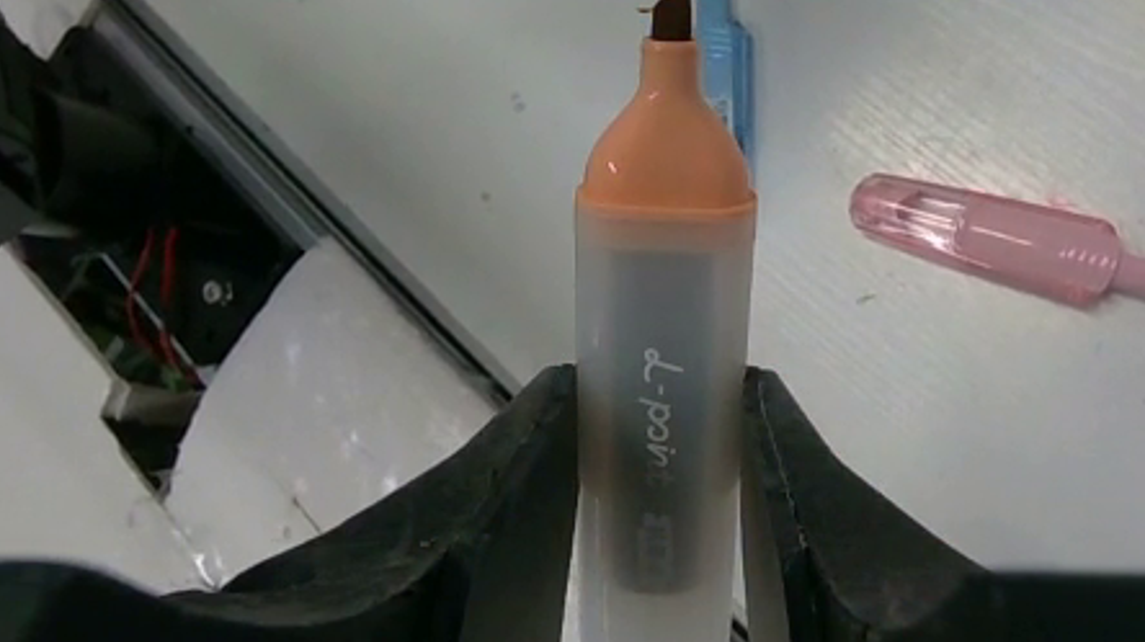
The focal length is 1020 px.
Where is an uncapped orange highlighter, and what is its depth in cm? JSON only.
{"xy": [669, 246], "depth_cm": 12.8}
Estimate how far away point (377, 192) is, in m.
0.429
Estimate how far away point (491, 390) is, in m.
0.392
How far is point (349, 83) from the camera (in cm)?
44.4
